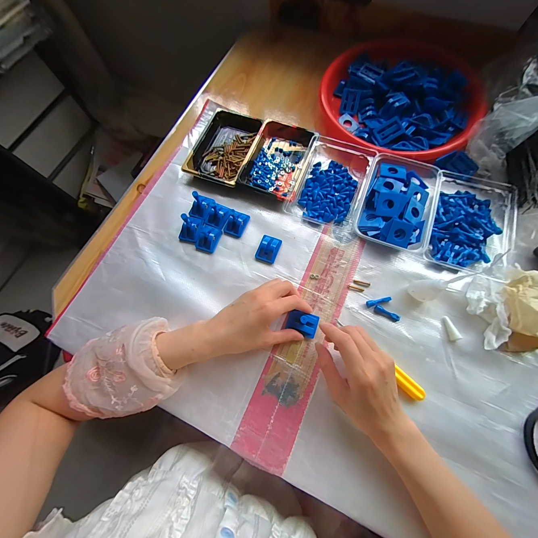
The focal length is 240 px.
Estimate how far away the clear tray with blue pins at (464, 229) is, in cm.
38.3
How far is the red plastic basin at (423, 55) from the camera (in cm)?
45.6
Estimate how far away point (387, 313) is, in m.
0.350
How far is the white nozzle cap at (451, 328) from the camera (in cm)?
34.3
